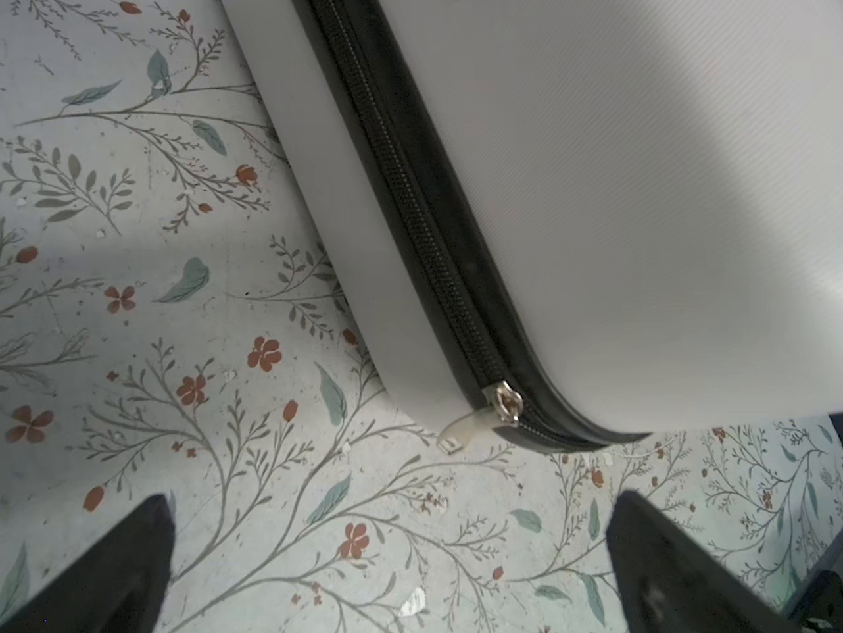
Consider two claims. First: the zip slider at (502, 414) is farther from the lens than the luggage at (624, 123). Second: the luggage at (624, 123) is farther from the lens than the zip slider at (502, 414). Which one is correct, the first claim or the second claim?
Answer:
the first claim
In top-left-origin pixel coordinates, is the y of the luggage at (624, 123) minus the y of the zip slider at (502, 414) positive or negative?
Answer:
negative
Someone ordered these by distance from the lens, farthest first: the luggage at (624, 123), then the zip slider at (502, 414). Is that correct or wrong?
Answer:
wrong
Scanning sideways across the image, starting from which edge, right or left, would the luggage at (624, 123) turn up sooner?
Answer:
right
